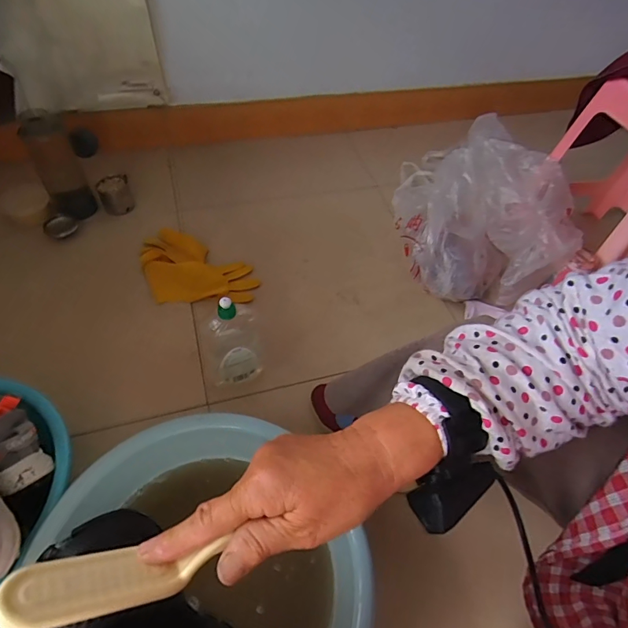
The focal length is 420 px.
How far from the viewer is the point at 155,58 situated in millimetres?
1270

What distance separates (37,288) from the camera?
1.133 m

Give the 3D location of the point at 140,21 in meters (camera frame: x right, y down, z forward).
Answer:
(-0.497, -0.841, 1.198)

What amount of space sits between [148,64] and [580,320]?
1.423 m

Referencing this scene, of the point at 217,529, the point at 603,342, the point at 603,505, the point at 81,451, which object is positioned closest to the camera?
the point at 217,529

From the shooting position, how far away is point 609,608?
41.1 centimetres

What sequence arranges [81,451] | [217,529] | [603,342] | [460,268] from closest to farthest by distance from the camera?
1. [217,529]
2. [603,342]
3. [81,451]
4. [460,268]

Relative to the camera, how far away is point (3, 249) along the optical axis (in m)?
1.086

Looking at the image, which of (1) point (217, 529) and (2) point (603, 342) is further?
(2) point (603, 342)

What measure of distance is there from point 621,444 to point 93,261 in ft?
4.177

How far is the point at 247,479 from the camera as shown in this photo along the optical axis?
0.261 m

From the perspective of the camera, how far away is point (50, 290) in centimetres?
115.5

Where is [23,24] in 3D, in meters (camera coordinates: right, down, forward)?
(-0.786, -0.783, 1.129)

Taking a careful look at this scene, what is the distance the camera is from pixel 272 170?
151.1cm

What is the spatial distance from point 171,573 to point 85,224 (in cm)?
118.6

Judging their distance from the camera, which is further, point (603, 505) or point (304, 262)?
point (304, 262)

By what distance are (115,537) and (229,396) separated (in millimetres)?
563

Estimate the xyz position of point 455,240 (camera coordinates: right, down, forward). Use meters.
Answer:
(0.324, -0.169, 0.958)

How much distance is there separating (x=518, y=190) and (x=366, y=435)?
98.8cm

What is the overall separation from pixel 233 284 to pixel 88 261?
1.565 ft

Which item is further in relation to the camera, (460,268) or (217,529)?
(460,268)

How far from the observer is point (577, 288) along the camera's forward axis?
31.2 centimetres

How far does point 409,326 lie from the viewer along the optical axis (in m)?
1.024
